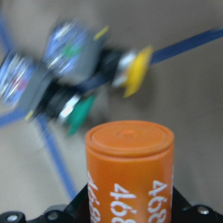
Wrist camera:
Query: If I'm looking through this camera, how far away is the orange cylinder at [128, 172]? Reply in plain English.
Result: 9.4 cm or so.
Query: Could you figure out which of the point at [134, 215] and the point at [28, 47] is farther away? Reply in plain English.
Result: The point at [28, 47] is further away.
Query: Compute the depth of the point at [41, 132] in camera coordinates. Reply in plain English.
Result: It's about 21.1 cm away.
